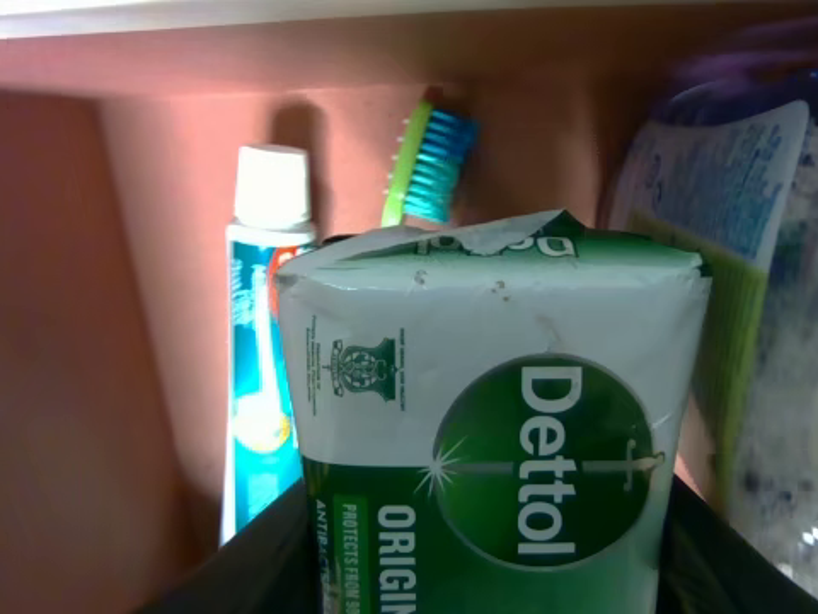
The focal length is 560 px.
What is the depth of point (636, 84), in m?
0.15
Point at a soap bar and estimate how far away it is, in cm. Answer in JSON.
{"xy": [491, 340], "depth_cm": 6.4}
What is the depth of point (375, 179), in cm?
15.4
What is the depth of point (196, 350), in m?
0.17
